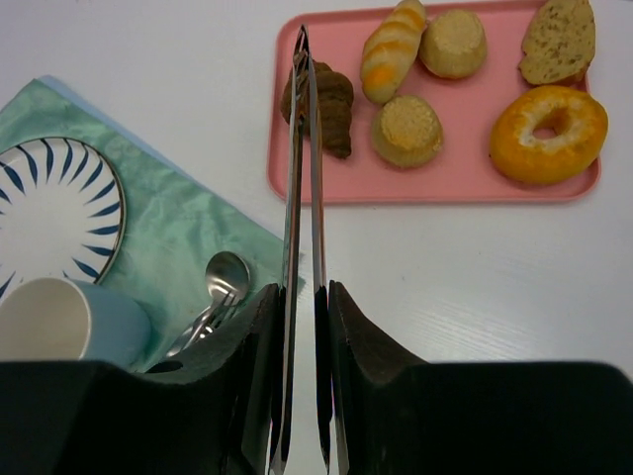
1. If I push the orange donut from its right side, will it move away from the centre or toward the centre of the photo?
Toward the centre.
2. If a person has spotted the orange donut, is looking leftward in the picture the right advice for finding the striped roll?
Yes.
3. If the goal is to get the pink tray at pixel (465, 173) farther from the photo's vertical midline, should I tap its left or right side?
Left.
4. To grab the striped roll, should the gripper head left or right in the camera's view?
Right.
